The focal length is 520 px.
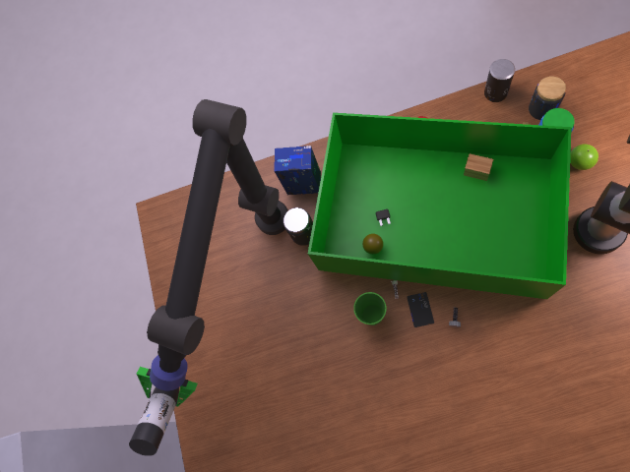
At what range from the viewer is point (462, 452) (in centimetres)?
126.3

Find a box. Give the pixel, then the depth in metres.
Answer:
(297, 170), 1.389 metres

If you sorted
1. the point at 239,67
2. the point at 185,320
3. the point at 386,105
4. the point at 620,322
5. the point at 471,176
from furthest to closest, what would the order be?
the point at 239,67 > the point at 386,105 > the point at 471,176 > the point at 620,322 > the point at 185,320

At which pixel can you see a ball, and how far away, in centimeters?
(372, 244), 140.0 centimeters

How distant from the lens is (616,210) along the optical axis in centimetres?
111.9

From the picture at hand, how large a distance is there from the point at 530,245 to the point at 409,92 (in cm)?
140.9

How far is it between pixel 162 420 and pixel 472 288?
81.5cm

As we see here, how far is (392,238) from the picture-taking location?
1.453 m

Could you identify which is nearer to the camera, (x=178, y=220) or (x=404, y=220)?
(x=404, y=220)

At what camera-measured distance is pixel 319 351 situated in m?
1.395

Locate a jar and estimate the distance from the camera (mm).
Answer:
(298, 225), 1387 mm

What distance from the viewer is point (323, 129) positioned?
8.544ft

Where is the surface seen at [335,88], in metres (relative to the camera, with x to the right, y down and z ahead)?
(0.103, -0.748, 2.664)

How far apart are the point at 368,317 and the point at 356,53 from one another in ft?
5.746

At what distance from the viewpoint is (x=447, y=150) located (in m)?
1.501

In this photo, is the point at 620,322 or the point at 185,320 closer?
the point at 185,320

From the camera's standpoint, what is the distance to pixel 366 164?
1535 millimetres

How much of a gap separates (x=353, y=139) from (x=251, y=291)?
530 mm

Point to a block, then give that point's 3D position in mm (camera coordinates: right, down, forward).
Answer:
(477, 167), at (442, -186, 1423)

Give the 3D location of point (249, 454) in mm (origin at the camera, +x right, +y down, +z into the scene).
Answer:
(-168, 562, 1344)

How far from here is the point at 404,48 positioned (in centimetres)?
266.9
